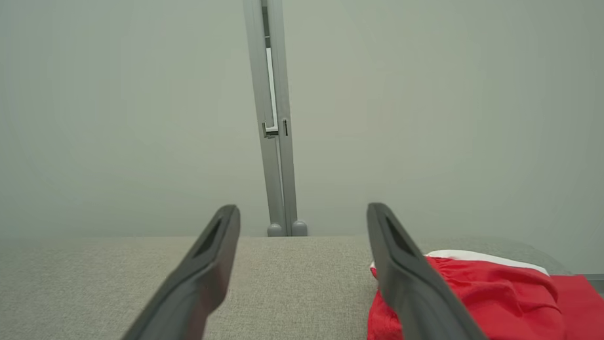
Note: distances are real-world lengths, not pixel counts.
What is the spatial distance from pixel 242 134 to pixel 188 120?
4.02 inches

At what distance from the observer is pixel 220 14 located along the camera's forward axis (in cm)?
52.2

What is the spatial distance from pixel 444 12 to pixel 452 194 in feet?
1.034

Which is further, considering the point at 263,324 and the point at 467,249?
the point at 467,249

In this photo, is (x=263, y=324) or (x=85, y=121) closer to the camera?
(x=263, y=324)

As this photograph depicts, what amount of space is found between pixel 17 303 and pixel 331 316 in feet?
1.200

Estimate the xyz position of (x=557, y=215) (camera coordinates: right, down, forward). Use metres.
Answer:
(0.484, 0.086, 0.609)

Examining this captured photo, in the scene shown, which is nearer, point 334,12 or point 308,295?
point 308,295

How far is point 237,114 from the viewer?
57.4 cm

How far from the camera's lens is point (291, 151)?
23.28 inches

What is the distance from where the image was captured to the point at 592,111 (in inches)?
21.18

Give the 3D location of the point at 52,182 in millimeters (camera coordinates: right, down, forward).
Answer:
(-524, 25, 649)

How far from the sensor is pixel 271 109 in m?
0.564

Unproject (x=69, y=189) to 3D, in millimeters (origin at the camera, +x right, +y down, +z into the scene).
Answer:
(-488, 40, 651)

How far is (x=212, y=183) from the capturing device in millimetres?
623

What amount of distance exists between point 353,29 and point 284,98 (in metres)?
0.153

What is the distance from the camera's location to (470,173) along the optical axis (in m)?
0.603

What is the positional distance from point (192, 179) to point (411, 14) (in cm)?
47.6

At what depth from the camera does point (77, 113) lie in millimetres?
592

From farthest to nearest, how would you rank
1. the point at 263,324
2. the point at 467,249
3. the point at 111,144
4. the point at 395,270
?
the point at 111,144, the point at 467,249, the point at 263,324, the point at 395,270

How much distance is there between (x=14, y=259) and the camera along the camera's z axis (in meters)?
0.442

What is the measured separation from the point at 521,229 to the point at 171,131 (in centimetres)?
69.1

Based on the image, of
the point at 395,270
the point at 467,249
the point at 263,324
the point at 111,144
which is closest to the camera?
the point at 395,270
